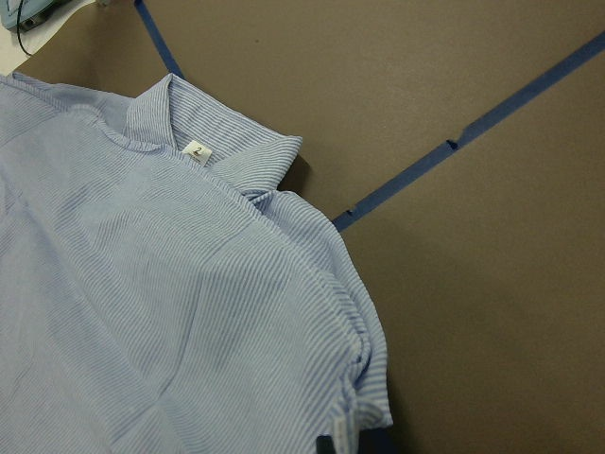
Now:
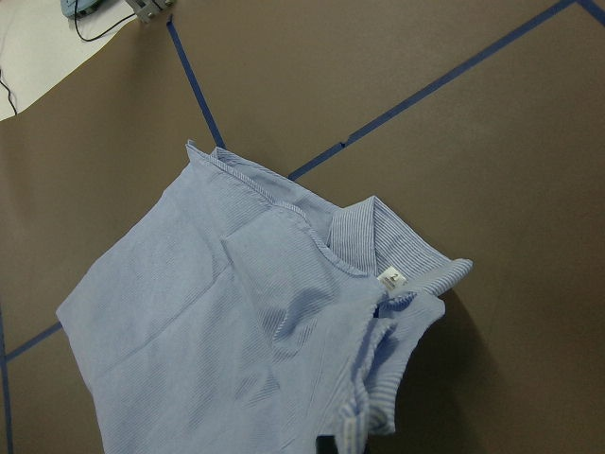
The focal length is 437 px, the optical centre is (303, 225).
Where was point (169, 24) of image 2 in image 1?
[138, 2]
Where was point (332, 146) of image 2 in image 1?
[431, 149]
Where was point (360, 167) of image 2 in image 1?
[496, 182]
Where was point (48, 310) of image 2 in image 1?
out of view
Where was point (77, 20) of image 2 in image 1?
[20, 33]
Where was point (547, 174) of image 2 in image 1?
out of view
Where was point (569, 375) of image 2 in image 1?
out of view
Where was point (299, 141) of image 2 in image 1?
[366, 146]
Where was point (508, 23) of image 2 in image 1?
out of view
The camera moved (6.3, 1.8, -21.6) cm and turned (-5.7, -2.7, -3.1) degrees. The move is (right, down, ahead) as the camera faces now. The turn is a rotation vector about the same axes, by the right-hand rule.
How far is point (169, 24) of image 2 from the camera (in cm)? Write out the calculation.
Match in image 1: (138, 2)
Lens distortion: small
Corrected for the turn = (138, 2) rotated by (5.7, 2.7, 3.1) degrees = (166, -60)
Shift in y = -60 - 24 = -84 px
Pixels from centre = -60 - 225 = -285 px
Depth = (focal length · move down - pixels from centre · move ahead) / shift = (437 · 1.8 - (-285) · (-21.6)) / (-84) = (786.6 - 6156) / (-84) = -5369.4 / (-84) = 63.9 cm
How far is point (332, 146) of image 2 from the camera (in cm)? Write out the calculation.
Match in image 1: (431, 149)
Lens distortion: small
Corrected for the turn = (431, 149) rotated by (5.7, 2.7, 3.1) degrees = (462, 110)
Shift in x = 462 - 332 = 130 px
Pixels from centre = 462 - 303 = 159 px
Depth = (focal length · move right - pixels from centre · move ahead) / shift = (437 · 6.3 - 159 · (-21.6)) / 130 = (2753.1 - (-3434.4)) / 130 = 6187.5 / 130 = 47.6 cm
